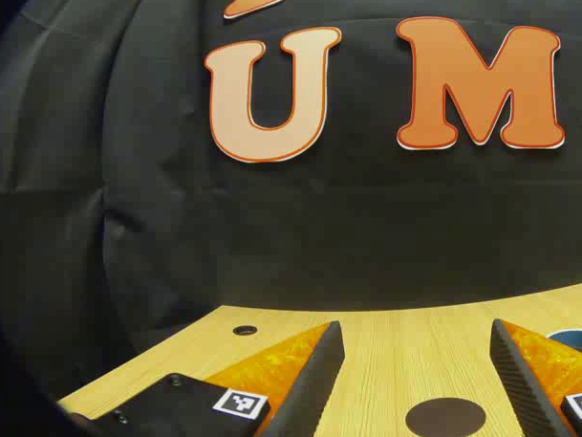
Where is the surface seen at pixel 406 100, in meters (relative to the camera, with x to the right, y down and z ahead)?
(0.212, -0.263, 0.527)

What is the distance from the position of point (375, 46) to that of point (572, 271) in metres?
0.746

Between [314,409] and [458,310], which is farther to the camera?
[458,310]

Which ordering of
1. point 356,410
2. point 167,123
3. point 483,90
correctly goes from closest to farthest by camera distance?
1. point 356,410
2. point 483,90
3. point 167,123

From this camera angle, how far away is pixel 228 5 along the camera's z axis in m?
0.617

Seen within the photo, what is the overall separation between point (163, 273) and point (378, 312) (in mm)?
562

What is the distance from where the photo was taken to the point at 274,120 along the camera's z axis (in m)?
0.615

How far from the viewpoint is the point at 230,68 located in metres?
0.643

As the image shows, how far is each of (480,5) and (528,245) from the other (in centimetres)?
63.6

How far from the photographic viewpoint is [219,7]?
2.076 ft

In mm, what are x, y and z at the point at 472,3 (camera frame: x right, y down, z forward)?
(331, -536, 420)

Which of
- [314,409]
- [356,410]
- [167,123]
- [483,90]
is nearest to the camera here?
[314,409]

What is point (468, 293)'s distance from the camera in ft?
1.870

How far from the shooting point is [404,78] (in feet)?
1.692

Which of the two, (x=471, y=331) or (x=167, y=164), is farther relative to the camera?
(x=167, y=164)

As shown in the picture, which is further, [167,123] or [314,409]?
[167,123]

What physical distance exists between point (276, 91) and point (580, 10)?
0.785 metres

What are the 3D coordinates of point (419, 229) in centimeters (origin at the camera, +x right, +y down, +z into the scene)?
(25.8, 2.9, 58.3)

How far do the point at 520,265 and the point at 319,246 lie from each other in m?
0.451

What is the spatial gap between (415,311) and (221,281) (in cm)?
47.8

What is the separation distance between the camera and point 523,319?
437mm

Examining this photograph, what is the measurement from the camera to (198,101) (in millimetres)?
711

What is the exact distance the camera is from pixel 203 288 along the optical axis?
2.583 ft
